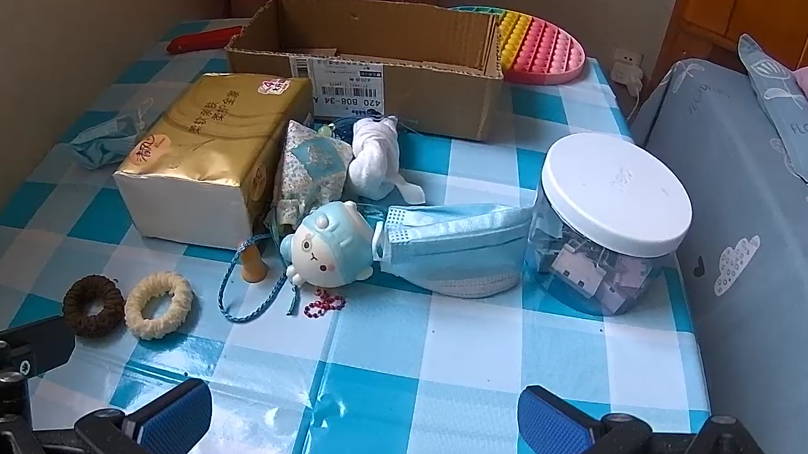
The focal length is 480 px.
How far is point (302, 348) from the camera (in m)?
0.265
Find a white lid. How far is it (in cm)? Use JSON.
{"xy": [614, 228], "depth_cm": 23.0}
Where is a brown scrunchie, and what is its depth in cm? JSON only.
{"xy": [93, 305], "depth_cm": 28.1}
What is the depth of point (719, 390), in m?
0.591
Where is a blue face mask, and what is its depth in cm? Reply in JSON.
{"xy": [457, 247], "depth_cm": 25.6}
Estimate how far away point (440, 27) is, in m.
0.428
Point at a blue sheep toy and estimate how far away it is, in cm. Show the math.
Position in the image: (329, 247)
Edges: (316, 208), (340, 286)
Apparent span = √((340 - 316)² + (286 - 208)²) = 82 px
Real span ≈ 4.6 cm
Distance from the camera = focal length × real span / apparent span = 480 × 4.6 / 82 = 26.9 cm
